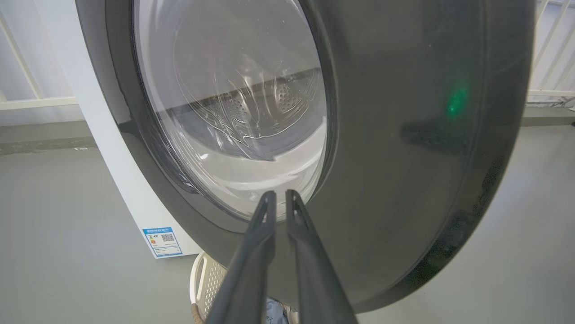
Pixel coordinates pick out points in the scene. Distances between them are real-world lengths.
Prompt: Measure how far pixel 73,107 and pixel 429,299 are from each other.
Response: 178.4 cm

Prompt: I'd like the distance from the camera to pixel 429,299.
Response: 49.8 cm

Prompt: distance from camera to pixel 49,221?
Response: 68.1 cm

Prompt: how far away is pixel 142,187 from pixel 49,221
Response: 56.7 cm

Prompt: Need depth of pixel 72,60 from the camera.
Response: 31.1 cm

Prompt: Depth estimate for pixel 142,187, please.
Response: 43.9 cm

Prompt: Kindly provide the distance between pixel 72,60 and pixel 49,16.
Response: 6.1 cm

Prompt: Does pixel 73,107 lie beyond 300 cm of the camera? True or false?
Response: false

